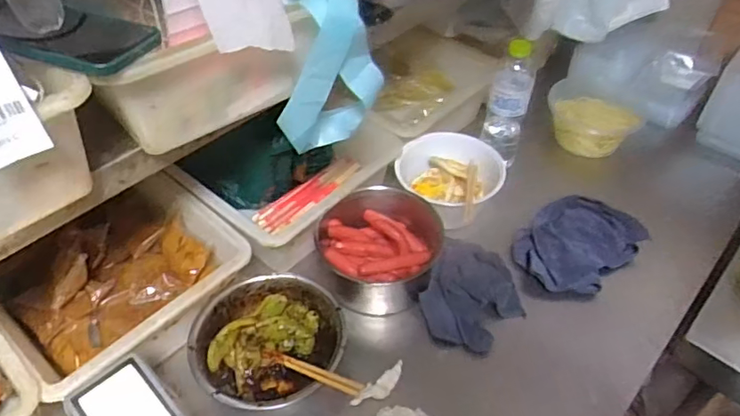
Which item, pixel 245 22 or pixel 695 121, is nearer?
pixel 245 22

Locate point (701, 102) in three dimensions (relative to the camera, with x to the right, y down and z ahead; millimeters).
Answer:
(609, -194, 1026)

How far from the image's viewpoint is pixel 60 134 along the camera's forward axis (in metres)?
0.451

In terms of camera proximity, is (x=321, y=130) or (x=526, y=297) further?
(x=526, y=297)

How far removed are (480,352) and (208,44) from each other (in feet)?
1.627

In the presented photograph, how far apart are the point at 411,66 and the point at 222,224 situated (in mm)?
580

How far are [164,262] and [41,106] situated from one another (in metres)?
0.392

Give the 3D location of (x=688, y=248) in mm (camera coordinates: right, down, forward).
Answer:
(485, 62, 849)

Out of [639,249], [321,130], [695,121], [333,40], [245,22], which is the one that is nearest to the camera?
[245,22]

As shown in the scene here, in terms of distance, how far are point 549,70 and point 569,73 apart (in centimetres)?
4.2

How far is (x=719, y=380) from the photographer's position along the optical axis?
769 mm

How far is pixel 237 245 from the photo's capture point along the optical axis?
722 millimetres

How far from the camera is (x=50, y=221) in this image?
51.8 cm

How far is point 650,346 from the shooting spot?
0.767 m

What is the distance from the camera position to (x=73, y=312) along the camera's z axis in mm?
718

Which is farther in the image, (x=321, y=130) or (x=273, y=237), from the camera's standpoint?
(x=273, y=237)

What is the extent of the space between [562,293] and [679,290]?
0.177m

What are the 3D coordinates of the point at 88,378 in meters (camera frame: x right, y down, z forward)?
(-0.297, 0.179, 0.588)

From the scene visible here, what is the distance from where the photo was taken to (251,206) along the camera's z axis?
0.847m

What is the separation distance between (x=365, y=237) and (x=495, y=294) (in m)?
0.199

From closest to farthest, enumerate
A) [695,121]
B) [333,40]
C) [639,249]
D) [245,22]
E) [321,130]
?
[245,22] < [333,40] < [321,130] < [639,249] < [695,121]

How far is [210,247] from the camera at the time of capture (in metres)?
0.743

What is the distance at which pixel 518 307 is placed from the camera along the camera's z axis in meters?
0.764
